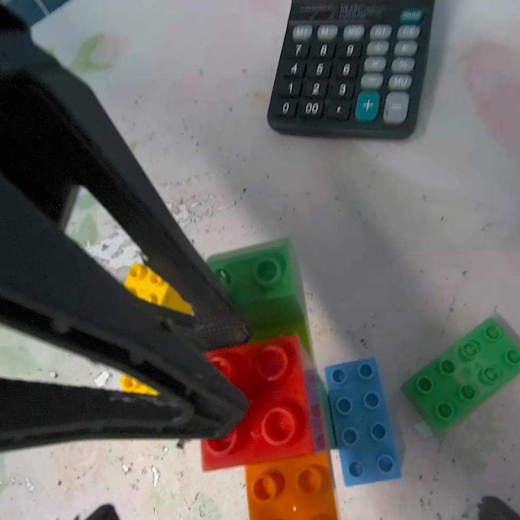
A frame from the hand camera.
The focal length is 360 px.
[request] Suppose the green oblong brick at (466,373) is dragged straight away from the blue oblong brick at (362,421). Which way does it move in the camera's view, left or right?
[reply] Right
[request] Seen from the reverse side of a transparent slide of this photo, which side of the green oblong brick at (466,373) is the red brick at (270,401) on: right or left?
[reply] Right
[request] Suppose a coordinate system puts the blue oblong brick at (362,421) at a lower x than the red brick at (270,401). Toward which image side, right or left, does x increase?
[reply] Left
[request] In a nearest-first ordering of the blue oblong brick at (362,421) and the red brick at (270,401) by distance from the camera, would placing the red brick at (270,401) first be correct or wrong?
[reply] Correct
